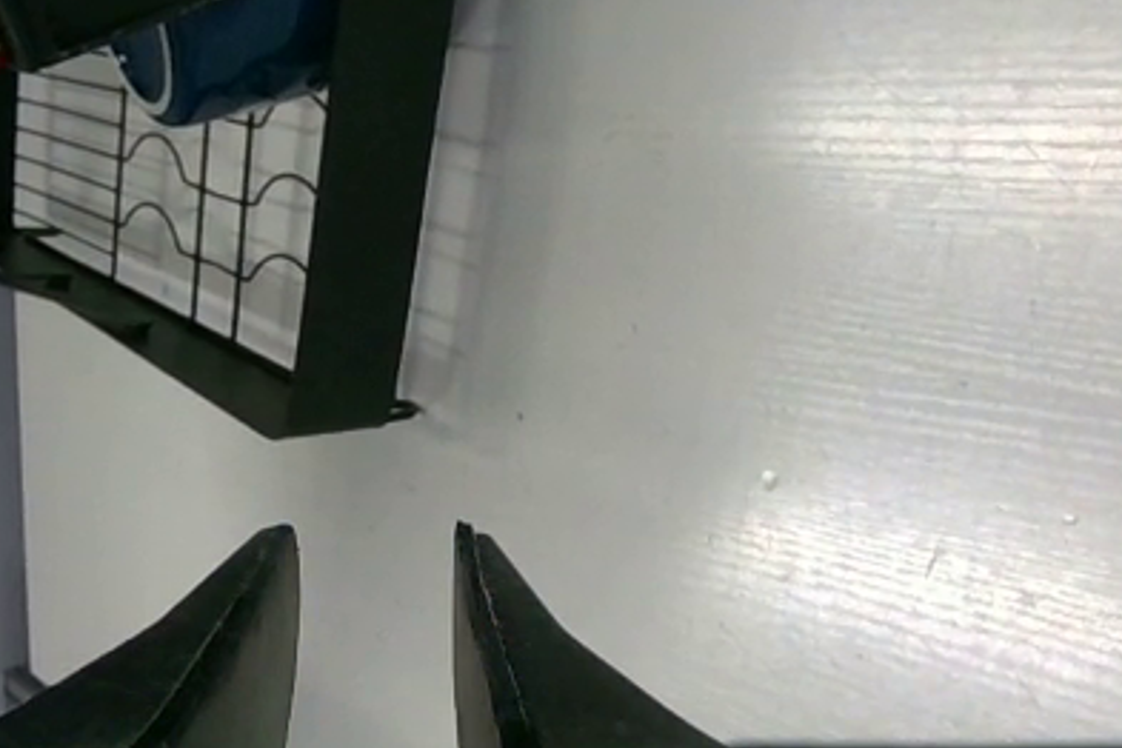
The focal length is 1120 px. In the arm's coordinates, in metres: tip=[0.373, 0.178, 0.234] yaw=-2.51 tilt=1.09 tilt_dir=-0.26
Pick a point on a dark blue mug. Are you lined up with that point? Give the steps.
Dark blue mug: at (252, 49)
Where the gripper would land if it went straight down: (1051, 424)
Offset right in the image ≈ -0.220 m
Offset up in the image ≈ 0.115 m
Image right, in the arm's axes = (cos(yaw), sin(yaw)) = (cos(-2.51), sin(-2.51)) = (-0.807, -0.590)
Image up, in the arm's axes = (-sin(yaw), cos(yaw)) = (0.590, -0.807)
Move = offset right * image right + offset up * image up = -0.220 * (-0.807, -0.590) + 0.115 * (0.590, -0.807) = (0.245, 0.037) m
Target = tip + move = (0.373, 0.178) + (0.245, 0.037) = (0.618, 0.215) m
Length of the move = sqrt(0.245^2 + 0.037^2) = 0.248 m
Lined up (within 0.02 m)? 0.248 >= 0.02, so no
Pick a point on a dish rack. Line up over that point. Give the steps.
Dish rack: at (238, 249)
Where the gripper would land if it went straight down: (1051, 424)
Offset right in the image ≈ -0.349 m
Offset up in the image ≈ 0.052 m
Image right, in the arm's axes = (cos(yaw), sin(yaw)) = (cos(-2.51), sin(-2.51)) = (-0.807, -0.590)
Image up, in the arm's axes = (-sin(yaw), cos(yaw)) = (0.590, -0.807)
Move = offset right * image right + offset up * image up = -0.349 * (-0.807, -0.590) + 0.052 * (0.590, -0.807) = (0.312, 0.164) m
Target = tip + move = (0.373, 0.178) + (0.312, 0.164) = (0.685, 0.342) m
Length of the move = sqrt(0.312^2 + 0.164^2) = 0.352 m
Already lined up (within 0.02 m)? 0.352 >= 0.02, so no
